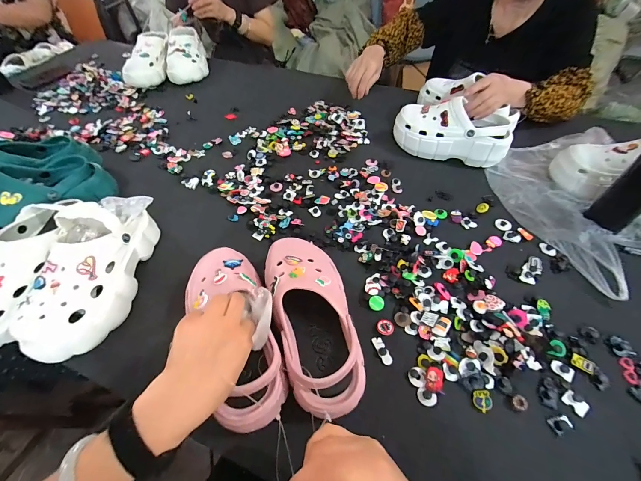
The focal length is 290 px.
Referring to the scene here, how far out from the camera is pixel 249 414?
1.076 feet

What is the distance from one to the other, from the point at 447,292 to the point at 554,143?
1.701 ft

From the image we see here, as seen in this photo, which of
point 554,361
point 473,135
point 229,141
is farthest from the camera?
point 229,141

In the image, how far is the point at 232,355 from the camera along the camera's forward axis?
0.30 meters

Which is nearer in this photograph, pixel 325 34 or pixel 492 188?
pixel 492 188

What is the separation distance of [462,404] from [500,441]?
0.05 metres

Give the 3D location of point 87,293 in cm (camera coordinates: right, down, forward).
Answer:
(-34.4, 7.9, 43.6)

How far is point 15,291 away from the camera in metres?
0.44

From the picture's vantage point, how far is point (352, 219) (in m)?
0.59

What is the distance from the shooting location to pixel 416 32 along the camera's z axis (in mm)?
891

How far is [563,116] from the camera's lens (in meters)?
0.74

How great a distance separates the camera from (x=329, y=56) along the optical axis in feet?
6.09

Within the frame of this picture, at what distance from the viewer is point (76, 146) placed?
0.64 metres

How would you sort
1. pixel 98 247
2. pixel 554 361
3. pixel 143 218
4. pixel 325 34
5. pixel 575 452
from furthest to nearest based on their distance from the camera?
pixel 325 34
pixel 143 218
pixel 98 247
pixel 554 361
pixel 575 452

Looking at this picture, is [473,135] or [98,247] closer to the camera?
[98,247]

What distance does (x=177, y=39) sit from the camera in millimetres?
969

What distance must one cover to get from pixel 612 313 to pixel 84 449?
2.270ft

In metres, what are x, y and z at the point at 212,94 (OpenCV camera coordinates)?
(-0.343, -0.460, 0.931)

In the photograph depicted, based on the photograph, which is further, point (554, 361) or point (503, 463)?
point (554, 361)

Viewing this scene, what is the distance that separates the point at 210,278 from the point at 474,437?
15.98 inches

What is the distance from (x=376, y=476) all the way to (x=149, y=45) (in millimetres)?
1234

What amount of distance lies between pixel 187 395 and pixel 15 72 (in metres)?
1.50

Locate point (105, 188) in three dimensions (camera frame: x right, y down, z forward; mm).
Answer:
(-444, -107, 609)
